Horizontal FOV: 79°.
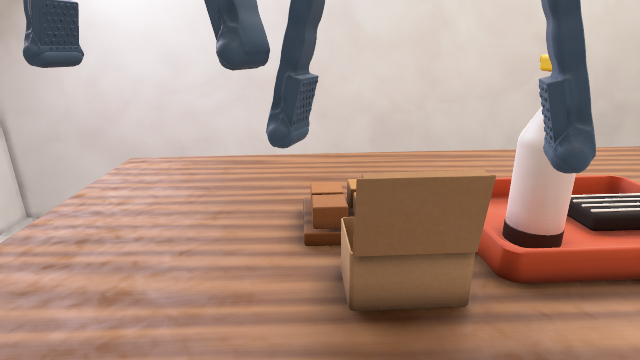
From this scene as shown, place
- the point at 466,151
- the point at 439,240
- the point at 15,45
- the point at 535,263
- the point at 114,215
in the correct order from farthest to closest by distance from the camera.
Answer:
the point at 15,45 → the point at 466,151 → the point at 114,215 → the point at 535,263 → the point at 439,240

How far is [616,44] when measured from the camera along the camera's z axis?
8.007 ft

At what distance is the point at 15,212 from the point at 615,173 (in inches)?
121.85

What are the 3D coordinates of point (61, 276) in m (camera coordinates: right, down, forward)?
(-0.320, 0.119, 0.477)

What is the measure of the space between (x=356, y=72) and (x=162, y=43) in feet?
3.87

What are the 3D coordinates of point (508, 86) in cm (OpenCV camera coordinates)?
(121.7, -60.4, 249.0)

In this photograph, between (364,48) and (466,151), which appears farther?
(364,48)

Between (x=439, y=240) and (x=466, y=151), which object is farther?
(x=466, y=151)

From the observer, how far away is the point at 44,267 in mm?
497

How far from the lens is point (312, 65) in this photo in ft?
7.82

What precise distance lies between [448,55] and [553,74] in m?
2.46

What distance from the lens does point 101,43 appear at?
2.28 meters

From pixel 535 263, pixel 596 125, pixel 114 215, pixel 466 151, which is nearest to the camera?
pixel 535 263

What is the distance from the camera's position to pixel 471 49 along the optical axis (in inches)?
94.60

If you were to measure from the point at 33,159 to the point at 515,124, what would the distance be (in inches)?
124.24

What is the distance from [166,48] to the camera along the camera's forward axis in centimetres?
230.6

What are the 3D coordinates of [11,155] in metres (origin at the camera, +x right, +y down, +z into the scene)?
(-1.969, -0.156, 2.462)

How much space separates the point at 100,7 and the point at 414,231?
2.52m

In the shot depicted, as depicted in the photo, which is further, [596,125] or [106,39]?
[596,125]

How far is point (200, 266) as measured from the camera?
496 mm

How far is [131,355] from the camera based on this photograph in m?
0.35

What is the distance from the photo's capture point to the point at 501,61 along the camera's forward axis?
2.44 m

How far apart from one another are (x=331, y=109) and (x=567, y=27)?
235.7 cm
